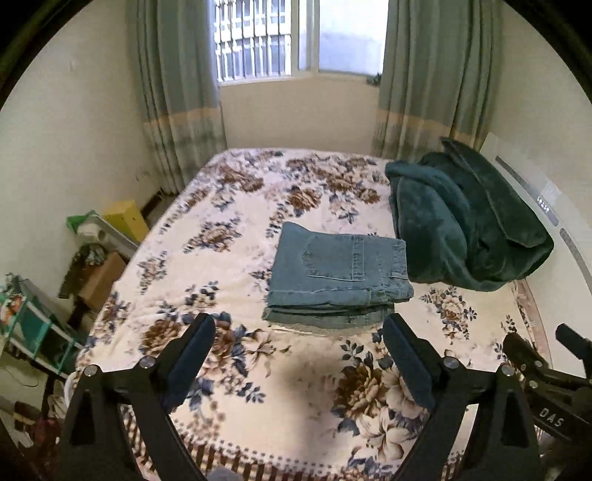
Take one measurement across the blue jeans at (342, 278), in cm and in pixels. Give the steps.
Actual span ≈ 24.3 cm
Edges: (334, 330), (349, 234)
Span in the image = √((349 - 334)² + (330 - 234)²) = 97 px
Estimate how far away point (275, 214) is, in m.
0.936
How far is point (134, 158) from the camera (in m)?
1.453
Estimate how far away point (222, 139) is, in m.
1.589
